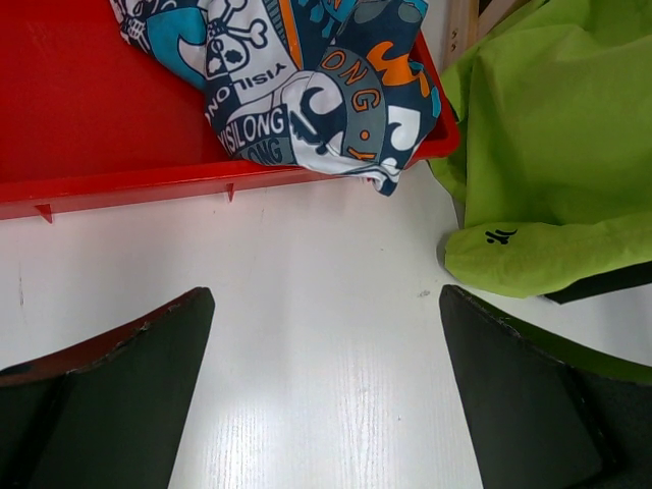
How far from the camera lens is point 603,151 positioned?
0.298m

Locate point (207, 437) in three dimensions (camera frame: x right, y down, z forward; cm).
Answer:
(-9.0, 15.2, 31.3)

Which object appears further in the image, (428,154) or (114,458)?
(428,154)

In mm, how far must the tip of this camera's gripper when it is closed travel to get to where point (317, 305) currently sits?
228

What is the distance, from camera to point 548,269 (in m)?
0.364

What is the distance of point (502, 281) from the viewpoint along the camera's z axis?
0.399 m

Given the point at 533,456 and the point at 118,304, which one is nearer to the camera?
the point at 533,456

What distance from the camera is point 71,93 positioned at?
357mm

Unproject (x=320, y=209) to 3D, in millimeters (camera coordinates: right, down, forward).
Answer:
(0, -40, 405)

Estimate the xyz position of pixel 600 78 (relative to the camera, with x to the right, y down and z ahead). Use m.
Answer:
(0.203, -0.122, 0.274)

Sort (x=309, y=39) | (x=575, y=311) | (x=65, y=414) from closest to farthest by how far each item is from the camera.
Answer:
1. (x=65, y=414)
2. (x=309, y=39)
3. (x=575, y=311)

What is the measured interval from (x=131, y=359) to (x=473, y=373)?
0.301 ft

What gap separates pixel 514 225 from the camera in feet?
1.312

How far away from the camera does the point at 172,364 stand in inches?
4.37

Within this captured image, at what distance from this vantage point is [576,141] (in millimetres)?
308

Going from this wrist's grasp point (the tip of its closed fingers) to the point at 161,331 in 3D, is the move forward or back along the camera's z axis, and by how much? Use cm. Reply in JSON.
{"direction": "back", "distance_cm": 4.6}

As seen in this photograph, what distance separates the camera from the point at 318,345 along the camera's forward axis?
36.3 centimetres

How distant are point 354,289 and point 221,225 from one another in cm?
14.2

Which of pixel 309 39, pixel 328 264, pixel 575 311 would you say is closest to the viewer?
pixel 309 39

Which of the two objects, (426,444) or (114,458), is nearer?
(114,458)

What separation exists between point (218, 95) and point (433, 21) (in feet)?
1.167

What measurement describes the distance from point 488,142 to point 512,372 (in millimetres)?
360

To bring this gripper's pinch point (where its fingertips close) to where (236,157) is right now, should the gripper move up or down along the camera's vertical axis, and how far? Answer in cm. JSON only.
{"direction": "up", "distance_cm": 9.2}

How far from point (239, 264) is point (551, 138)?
0.962 feet

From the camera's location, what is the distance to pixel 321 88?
0.284 metres

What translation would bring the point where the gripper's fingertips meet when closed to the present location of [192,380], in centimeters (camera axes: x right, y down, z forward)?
(-3.9, 2.5, -2.2)

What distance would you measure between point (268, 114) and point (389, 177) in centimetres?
10.2
